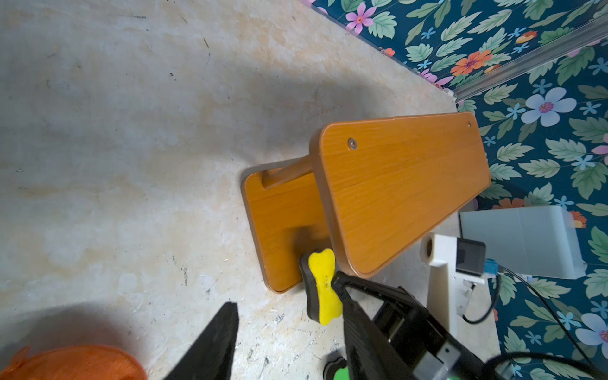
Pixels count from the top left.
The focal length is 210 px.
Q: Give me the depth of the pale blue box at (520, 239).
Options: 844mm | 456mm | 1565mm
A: 456mm
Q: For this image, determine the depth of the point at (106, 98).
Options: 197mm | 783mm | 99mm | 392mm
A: 197mm
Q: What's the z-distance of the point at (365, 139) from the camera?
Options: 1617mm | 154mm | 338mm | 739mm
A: 154mm
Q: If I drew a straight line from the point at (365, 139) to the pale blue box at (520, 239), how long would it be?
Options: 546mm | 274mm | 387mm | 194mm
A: 546mm
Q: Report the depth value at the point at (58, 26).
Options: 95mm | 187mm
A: 187mm
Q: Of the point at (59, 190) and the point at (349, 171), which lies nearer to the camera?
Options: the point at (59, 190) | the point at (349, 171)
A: the point at (349, 171)
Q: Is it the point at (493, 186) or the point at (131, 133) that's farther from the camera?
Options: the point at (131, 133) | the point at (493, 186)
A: the point at (493, 186)
